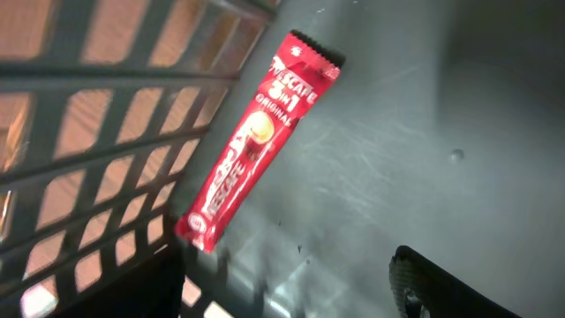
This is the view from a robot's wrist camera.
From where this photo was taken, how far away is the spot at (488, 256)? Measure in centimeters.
about 15.7 cm
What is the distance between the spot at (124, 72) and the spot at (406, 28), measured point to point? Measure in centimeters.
about 12.4 cm
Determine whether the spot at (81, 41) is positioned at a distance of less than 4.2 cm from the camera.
nope
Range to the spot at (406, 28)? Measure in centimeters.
about 13.7 cm
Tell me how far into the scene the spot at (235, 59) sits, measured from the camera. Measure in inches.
about 5.6 in
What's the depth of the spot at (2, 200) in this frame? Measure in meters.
about 0.088 m
